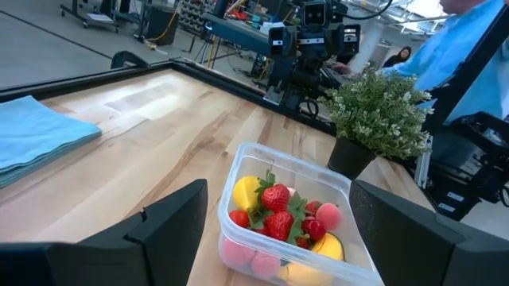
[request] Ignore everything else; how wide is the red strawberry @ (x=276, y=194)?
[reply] 3.1 centimetres
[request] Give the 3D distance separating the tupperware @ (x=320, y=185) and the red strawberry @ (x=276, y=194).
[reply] 10.2 centimetres
